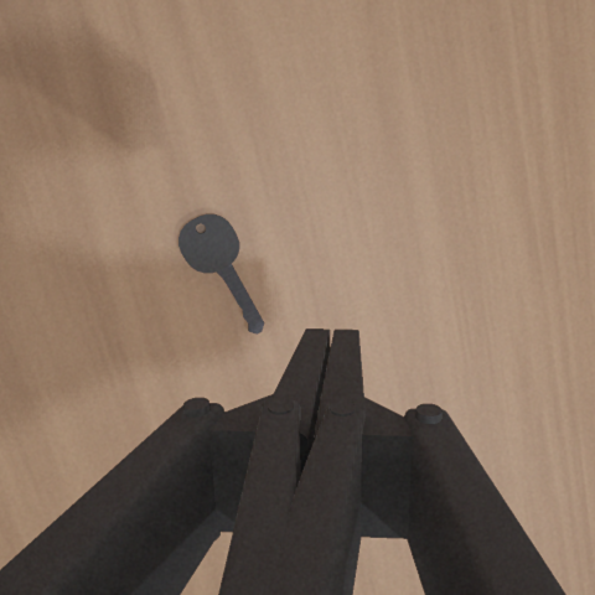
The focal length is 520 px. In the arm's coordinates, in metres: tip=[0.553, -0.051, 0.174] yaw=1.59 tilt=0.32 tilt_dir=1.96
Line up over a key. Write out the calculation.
Key: pixel (218, 259)
Spot straight below the gripper: (284, 297)
Error right in the picture ≈ -0.028 m
Error up in the picture ≈ 0.018 m
Picture right, in the arm's axes = (cos(yaw), sin(yaw)) = (cos(1.59), sin(1.59)) = (-0.019, 1.000)
Picture up, in the arm's axes = (-sin(yaw), cos(yaw)) = (-1.000, -0.019)
Move = error right × picture right + error up × picture up = -0.028 × (-0.019, 1.000) + 0.018 × (-1.000, -0.019) = (-0.017, -0.028) m
Goal = tip + move = (0.553, -0.051) + (-0.017, -0.028) = (0.536, -0.079) m
Distance to move = √((-0.017)² + (-0.028)²) = 0.033 m
Lined up before the move (within 0.02 m)? 0.033 ≥ 0.02, so no
